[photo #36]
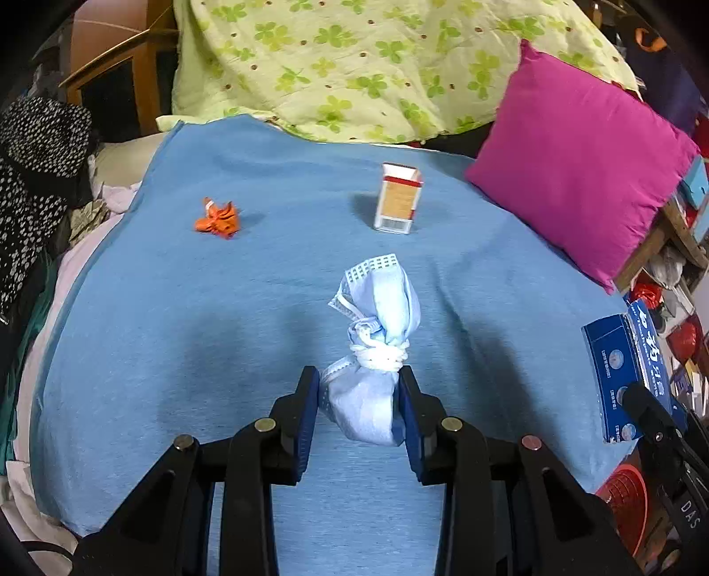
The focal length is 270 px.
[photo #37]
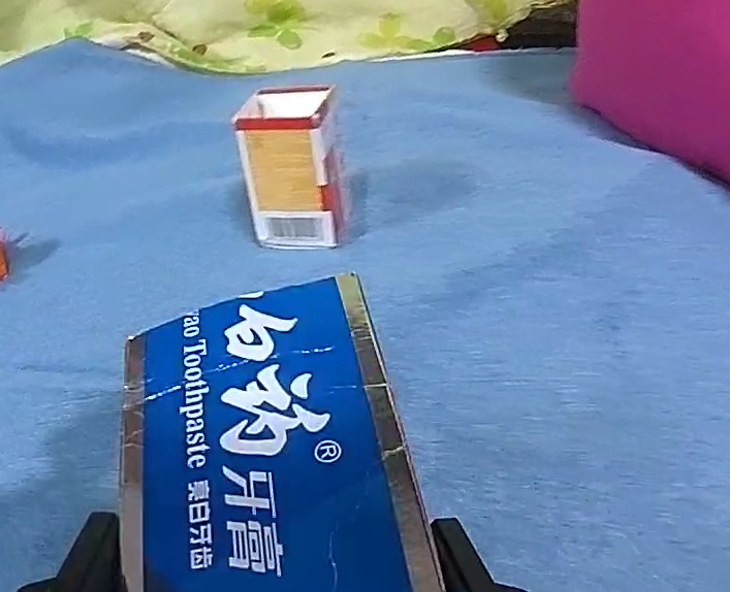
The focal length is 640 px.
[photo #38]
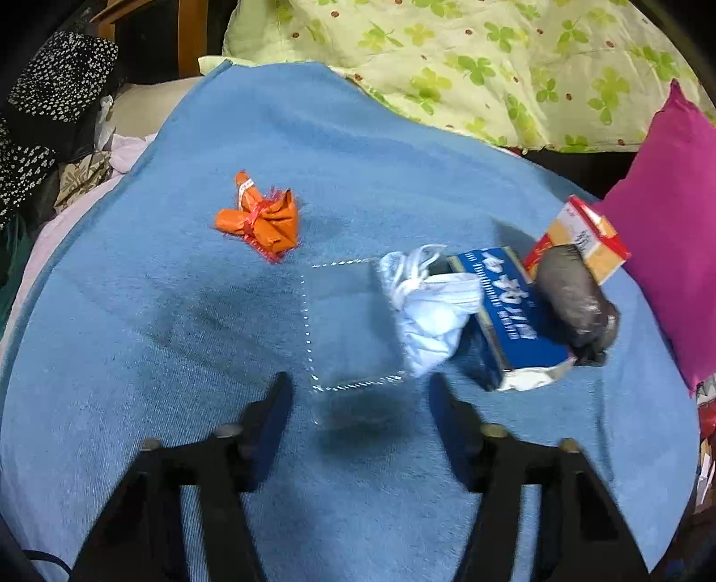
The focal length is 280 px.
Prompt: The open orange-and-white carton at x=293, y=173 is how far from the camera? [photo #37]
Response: 33.1cm.

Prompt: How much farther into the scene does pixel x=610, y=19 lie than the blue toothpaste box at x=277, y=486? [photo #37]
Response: 31.2cm.

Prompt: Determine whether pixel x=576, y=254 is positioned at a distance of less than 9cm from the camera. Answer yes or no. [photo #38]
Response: No.

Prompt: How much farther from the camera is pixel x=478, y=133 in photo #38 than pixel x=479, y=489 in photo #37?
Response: 28.0cm.

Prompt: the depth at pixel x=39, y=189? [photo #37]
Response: 50.4cm.

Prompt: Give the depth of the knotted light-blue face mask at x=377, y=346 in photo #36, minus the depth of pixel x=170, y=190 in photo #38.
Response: -10.5cm.

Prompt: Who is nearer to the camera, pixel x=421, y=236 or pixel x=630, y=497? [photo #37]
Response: Pixel x=630, y=497.

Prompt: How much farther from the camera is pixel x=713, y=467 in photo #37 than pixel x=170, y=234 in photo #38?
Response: 3.5cm.

